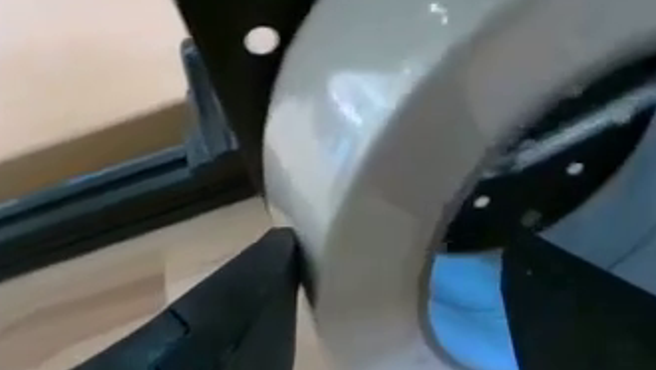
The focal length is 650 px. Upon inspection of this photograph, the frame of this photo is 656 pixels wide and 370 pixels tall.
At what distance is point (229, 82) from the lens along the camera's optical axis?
0.123 meters

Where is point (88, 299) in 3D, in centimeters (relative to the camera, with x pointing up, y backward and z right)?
(-4.1, -23.4, -8.6)

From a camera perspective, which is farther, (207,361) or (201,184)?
(201,184)

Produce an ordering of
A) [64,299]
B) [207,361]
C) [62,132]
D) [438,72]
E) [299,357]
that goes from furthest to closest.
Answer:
[62,132]
[64,299]
[299,357]
[438,72]
[207,361]

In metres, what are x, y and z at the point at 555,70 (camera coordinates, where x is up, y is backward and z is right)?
(0.016, -0.090, 0.032)

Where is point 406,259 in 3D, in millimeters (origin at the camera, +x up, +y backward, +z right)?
(-12, -102, 12)

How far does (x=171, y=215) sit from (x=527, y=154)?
0.479ft

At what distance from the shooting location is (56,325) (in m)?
0.229

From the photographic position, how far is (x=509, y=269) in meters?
0.099

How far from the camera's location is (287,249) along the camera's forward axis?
0.313ft

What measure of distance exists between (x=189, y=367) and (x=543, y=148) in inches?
4.34

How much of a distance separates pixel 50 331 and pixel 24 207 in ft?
0.166

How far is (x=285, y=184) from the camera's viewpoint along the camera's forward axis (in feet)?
0.351

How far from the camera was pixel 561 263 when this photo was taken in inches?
3.46

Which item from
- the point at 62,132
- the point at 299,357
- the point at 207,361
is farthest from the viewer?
the point at 62,132

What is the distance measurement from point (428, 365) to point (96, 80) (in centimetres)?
27.7

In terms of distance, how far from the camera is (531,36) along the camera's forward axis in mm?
86

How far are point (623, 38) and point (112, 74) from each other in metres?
0.297

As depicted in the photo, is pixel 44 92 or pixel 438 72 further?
pixel 44 92

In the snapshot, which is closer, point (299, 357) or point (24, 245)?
point (299, 357)

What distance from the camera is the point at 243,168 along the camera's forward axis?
24.3 centimetres

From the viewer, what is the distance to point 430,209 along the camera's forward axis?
0.321 ft

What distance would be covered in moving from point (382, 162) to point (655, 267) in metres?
0.094
